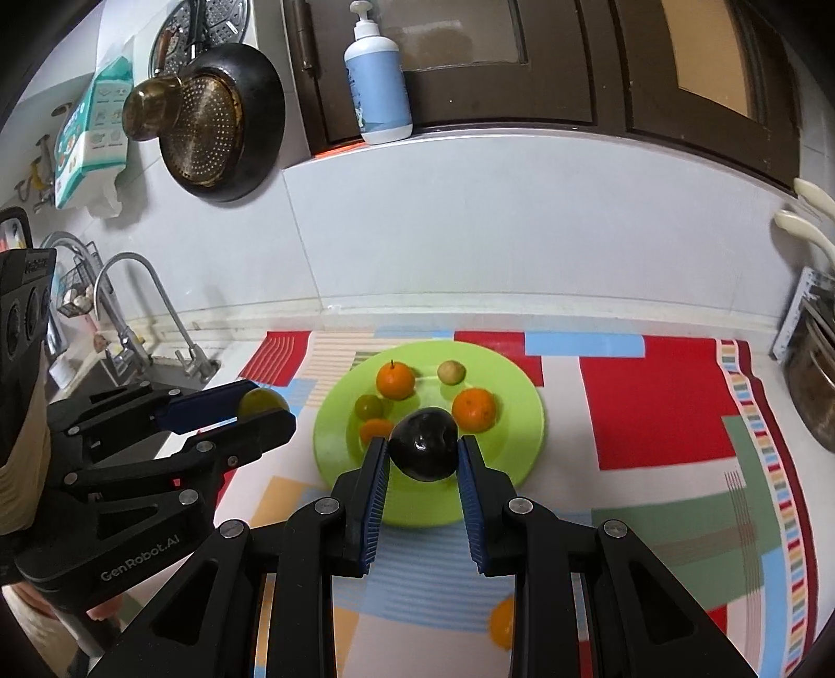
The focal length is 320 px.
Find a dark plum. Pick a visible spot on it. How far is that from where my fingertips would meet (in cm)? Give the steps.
Where the fingertips would meet: pixel (424, 447), depth ≈ 12.9 cm
Dark plum: pixel (425, 450), depth ≈ 10.8 cm
Forward = object depth − fingertip depth = 10.8 − 12.9 = -2.1 cm
Right of the fingertips ≈ 0.0 cm
Down from the fingertips ≈ -0.5 cm
Straight-line distance = √(forward² + right² + down²) = √((-2.1)² + 0.0² + (-0.5)²) = 2.2 cm
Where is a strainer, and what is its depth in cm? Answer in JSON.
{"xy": [224, 124], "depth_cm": 23.1}
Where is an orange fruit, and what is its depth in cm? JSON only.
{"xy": [502, 621], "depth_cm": 14.5}
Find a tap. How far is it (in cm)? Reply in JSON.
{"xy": [193, 351], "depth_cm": 42.0}
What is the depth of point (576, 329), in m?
0.352
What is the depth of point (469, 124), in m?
0.293
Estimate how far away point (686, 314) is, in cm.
30.5
